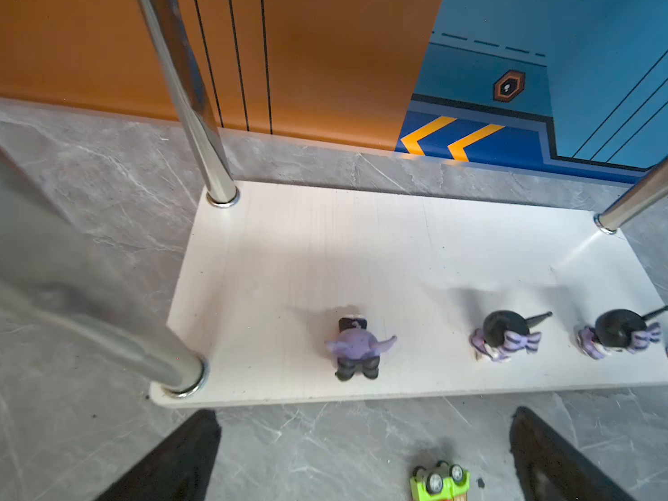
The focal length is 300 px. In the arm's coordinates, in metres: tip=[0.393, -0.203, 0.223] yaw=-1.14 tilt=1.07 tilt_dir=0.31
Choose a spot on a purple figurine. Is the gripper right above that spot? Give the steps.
Purple figurine: at (357, 351)
Going straight down, the gripper lands at: (309, 456)
Gap right in the picture ≈ 0.021 m
Gap up in the picture ≈ 0.054 m
Picture right, in the arm's axes = (cos(yaw), sin(yaw)) = (cos(-1.14), sin(-1.14)) = (0.418, -0.909)
Picture up, in the arm's axes = (-sin(yaw), cos(yaw)) = (0.909, 0.418)
Move = gap right · picture right + gap up · picture up = 0.021 · (0.418, -0.909) + 0.054 · (0.909, 0.418) = (0.058, 0.003) m
Target = tip + move = (0.393, -0.203) + (0.058, 0.003) = (0.451, -0.200) m
Length of the move = √(0.058² + 0.003²) = 0.058 m
Lined up (within 0.02 m)? 0.058 ≥ 0.02, so no
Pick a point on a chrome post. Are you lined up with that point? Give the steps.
Chrome post: at (159, 5)
Going straight down, the gripper lands at: (309, 456)
Gap right in the picture ≈ -0.118 m
Gap up in the picture ≈ 0.196 m
Picture right, in the arm's axes = (cos(yaw), sin(yaw)) = (cos(-1.14), sin(-1.14)) = (0.418, -0.909)
Picture up, in the arm's axes = (-sin(yaw), cos(yaw)) = (0.909, 0.418)
Move = gap right · picture right + gap up · picture up = -0.118 · (0.418, -0.909) + 0.196 · (0.909, 0.418) = (0.129, 0.189) m
Target = tip + move = (0.393, -0.203) + (0.129, 0.189) = (0.522, -0.014) m
Length of the move = √(0.129² + 0.189²) = 0.229 m
Lined up (within 0.02 m)? 0.229 ≥ 0.02, so no
